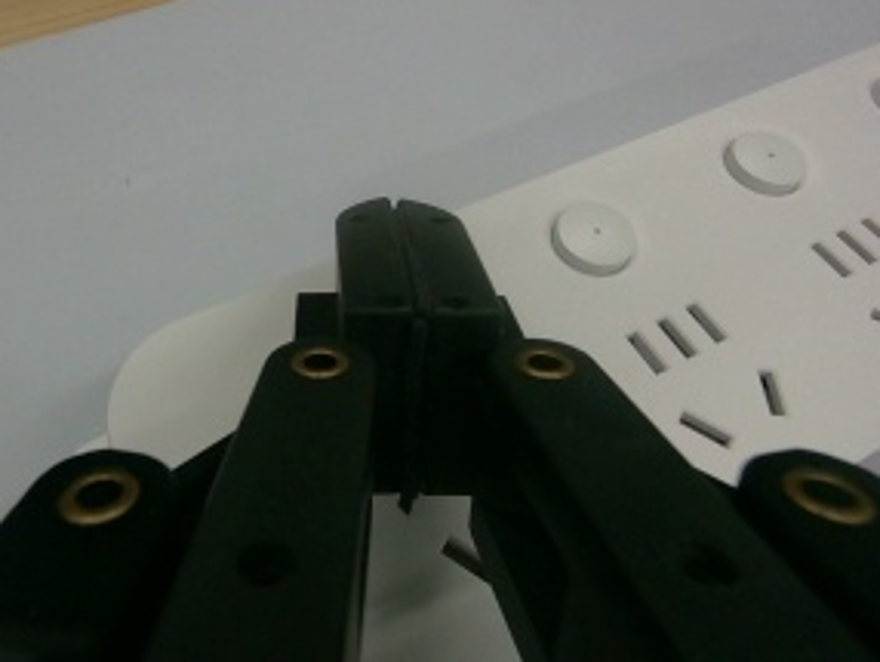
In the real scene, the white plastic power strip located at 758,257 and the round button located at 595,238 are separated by three centimetres, point to point.
